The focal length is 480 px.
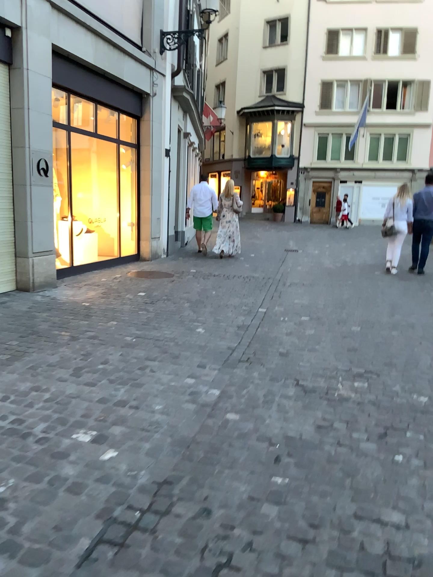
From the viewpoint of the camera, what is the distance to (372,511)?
202 cm

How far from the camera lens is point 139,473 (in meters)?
2.30

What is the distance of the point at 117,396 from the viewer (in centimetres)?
313

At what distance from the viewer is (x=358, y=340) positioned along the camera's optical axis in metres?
4.40

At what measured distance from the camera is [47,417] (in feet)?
9.20

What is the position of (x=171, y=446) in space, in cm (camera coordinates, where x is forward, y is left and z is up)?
(256, 24, -88)

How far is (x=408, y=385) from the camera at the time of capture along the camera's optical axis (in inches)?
134

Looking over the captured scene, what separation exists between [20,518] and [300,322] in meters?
3.51

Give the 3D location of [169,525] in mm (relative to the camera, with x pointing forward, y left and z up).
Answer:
(1946, 189, -988)

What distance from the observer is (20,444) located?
2502 millimetres

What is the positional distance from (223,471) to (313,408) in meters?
0.92

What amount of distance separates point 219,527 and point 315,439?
0.89 meters

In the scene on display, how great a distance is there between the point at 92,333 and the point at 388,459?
2.83m

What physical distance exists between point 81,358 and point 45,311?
1.41 m

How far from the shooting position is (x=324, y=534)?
1.88 m

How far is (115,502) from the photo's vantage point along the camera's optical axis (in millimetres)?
2080

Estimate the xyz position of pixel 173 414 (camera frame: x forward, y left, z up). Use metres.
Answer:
(2.93, 0.26, -0.81)
